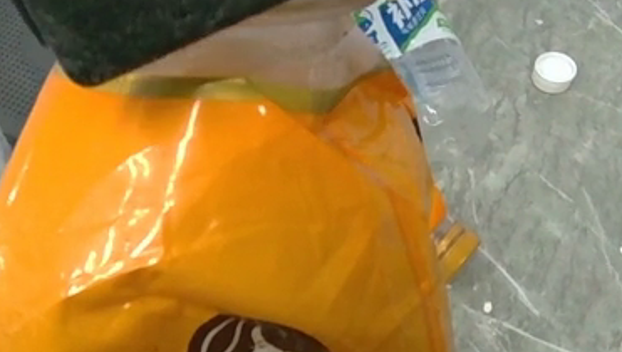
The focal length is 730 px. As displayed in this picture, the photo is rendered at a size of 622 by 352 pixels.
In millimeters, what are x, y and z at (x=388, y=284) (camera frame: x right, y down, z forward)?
(7, 10, 66)

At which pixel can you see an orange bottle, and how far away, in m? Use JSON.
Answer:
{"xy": [212, 324], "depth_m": 0.060}

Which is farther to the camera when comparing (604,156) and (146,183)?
(604,156)

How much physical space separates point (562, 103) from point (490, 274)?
164 millimetres

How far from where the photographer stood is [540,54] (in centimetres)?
60.3

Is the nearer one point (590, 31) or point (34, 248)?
point (34, 248)

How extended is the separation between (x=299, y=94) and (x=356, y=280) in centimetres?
1.8

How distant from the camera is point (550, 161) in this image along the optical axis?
0.543 m

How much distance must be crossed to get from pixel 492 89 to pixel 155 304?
1.808 feet

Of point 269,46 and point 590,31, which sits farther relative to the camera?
point 590,31

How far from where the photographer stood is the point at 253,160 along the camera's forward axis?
6.3 centimetres

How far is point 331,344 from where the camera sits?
0.209 ft

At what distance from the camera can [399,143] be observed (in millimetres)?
74

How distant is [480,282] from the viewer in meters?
0.487

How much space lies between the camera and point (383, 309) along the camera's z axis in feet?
0.218

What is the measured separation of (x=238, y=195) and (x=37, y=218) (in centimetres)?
1.8

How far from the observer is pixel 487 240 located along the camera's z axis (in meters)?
0.505

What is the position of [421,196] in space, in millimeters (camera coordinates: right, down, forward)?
(11, 2, 73)
